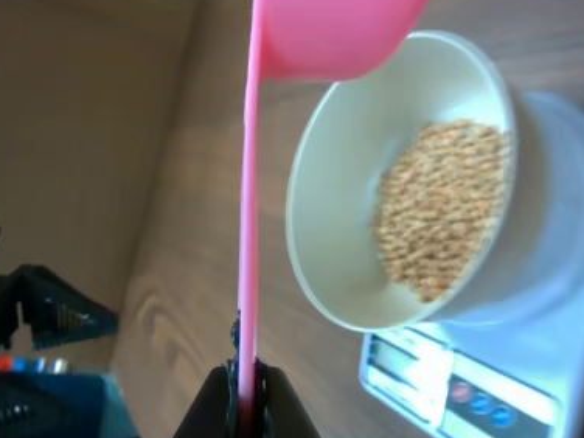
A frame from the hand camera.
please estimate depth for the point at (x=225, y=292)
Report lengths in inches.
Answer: Approximately 25.3 in
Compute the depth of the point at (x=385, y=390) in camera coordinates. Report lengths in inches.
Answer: Approximately 14.4 in
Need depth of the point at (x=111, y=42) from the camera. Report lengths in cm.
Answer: Approximately 92.0 cm
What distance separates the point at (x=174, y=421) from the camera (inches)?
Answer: Approximately 27.6 in
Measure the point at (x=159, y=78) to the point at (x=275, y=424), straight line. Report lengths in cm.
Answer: Approximately 99.2 cm
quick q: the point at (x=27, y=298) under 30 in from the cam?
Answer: Yes
